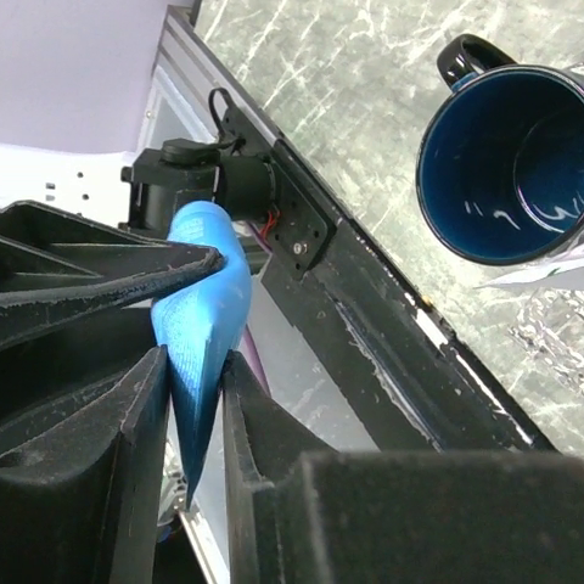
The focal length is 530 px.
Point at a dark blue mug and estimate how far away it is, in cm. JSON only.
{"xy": [538, 139], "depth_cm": 29.2}
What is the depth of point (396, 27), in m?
0.380
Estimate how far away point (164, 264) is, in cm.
16.9
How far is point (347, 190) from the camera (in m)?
0.441
